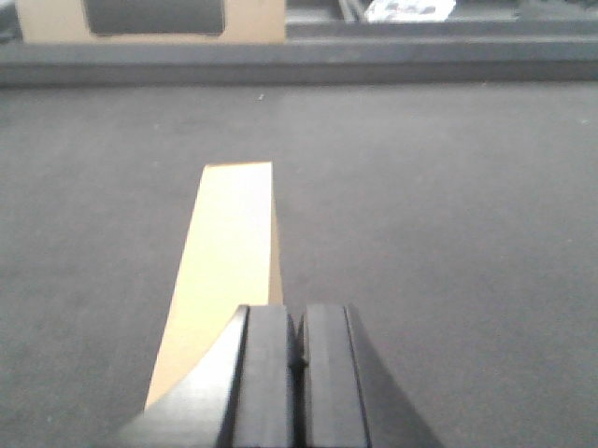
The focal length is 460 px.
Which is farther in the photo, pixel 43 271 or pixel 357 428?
pixel 43 271

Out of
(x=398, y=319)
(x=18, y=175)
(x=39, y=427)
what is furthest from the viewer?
(x=18, y=175)

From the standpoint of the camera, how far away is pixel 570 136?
0.723 metres

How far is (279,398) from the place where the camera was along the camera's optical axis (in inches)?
3.31

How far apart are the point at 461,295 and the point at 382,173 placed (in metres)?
0.228

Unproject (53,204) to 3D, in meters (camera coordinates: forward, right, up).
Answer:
(0.569, -0.287, -0.002)

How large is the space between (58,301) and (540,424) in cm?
42.2

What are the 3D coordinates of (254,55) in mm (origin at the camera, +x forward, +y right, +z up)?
(846, -63, 270)

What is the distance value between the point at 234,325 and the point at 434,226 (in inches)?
18.59

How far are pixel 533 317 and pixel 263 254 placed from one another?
11.56 inches

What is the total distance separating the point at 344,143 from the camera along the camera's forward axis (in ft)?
2.305

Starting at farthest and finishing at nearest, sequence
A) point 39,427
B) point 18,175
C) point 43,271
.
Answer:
point 18,175 > point 43,271 > point 39,427

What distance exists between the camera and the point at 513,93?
857 millimetres

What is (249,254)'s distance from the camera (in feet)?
0.913

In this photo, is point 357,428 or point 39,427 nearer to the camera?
point 357,428

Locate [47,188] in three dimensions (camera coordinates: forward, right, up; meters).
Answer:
(0.598, -0.310, 0.019)

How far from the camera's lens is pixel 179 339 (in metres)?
0.231

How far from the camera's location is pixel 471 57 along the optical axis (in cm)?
87.8

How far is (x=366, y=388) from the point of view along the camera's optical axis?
84 mm

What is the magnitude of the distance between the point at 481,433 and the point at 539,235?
0.270 m

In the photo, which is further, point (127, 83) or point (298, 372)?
point (127, 83)

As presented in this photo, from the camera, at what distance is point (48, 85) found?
0.860m

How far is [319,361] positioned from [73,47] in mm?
874
